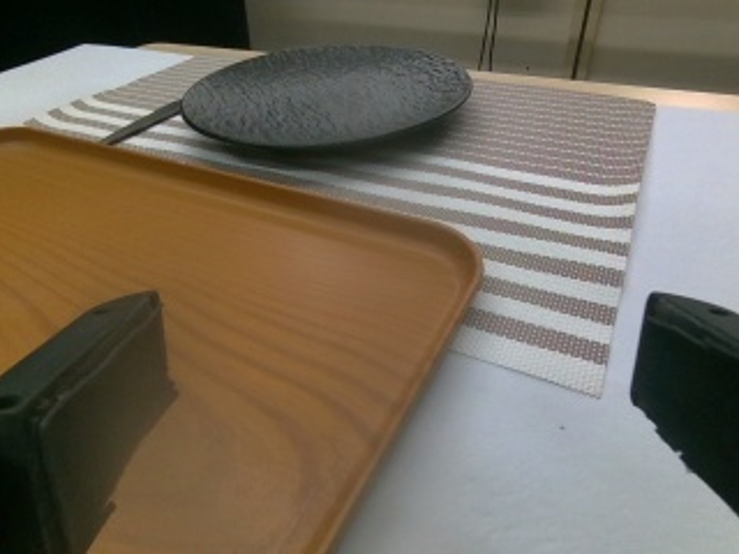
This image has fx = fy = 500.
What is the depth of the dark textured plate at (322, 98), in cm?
34.6
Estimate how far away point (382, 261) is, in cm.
22.9
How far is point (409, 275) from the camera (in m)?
0.220
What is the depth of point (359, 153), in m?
0.319
